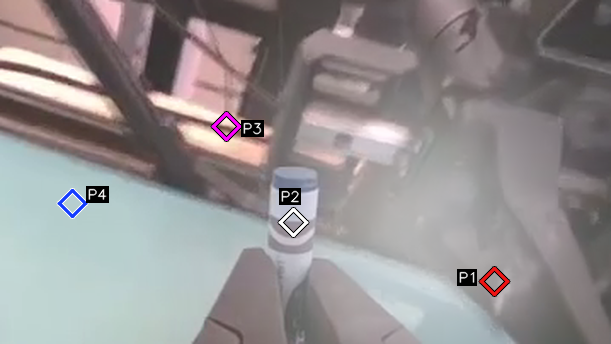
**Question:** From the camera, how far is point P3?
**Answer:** The distance from the camera to point P3 comes out to 18.5 inches.

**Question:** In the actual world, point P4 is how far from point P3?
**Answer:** Between point P4 and point P3, the distance is 6.7 inches.

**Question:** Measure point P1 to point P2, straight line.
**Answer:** The distance of point P1 from point P2 is about 3.3 inches.

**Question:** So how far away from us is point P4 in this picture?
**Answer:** Looking through the camera, point P4 is about 12.9 inches away.

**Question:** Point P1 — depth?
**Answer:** The camera sees point P1 at a depth of 6.2 inches.

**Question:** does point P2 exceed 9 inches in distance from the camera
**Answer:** No

